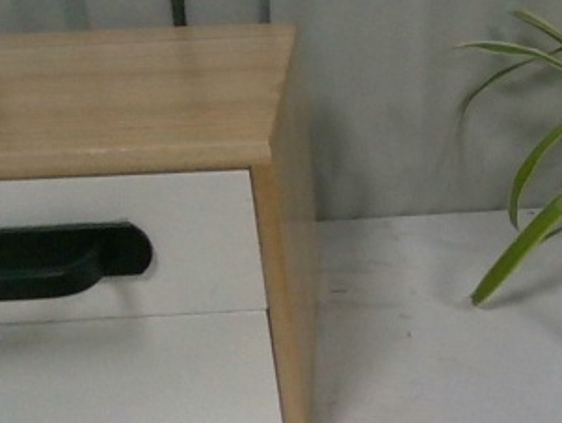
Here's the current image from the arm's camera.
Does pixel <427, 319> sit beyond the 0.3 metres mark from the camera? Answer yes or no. Yes.
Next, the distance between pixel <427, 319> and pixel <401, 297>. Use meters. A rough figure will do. ~0.04 metres
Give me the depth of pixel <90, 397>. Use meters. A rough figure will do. It's roughly 0.43 metres from the lens.
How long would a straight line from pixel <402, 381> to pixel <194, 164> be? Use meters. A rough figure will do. Straight line: 0.25 metres.
